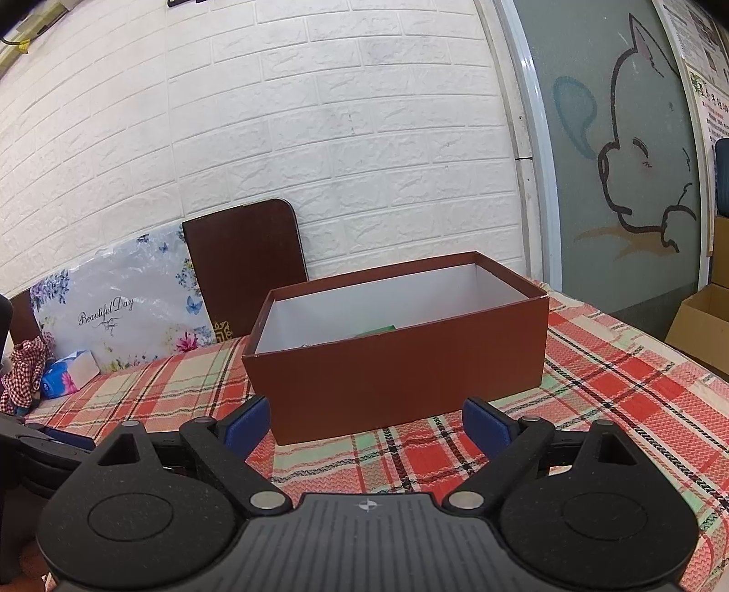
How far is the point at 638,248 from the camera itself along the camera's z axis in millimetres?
691

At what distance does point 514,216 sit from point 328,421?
538mm

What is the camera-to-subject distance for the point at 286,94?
1.632 ft

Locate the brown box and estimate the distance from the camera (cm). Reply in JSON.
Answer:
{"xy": [401, 369], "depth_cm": 27.3}

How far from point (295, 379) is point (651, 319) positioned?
105.9cm

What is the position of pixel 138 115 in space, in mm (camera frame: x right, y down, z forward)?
(-458, -398, 452)

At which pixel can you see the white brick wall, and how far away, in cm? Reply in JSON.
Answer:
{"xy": [318, 136], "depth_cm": 51.5}

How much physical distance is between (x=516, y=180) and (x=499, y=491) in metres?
0.660

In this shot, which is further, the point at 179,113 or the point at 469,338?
the point at 179,113

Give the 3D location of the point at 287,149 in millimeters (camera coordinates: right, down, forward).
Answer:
(-149, -295, 522)

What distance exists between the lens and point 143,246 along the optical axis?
510mm

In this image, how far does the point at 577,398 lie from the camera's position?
0.259m

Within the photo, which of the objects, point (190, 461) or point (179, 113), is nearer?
point (190, 461)

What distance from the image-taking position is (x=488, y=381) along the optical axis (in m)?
0.285

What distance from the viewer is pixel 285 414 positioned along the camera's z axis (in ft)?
0.901

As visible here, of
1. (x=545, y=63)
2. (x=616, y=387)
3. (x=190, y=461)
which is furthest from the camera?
(x=545, y=63)

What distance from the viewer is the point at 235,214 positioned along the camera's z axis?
535 millimetres

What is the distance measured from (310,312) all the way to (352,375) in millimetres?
133

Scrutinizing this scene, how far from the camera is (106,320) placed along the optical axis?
520mm
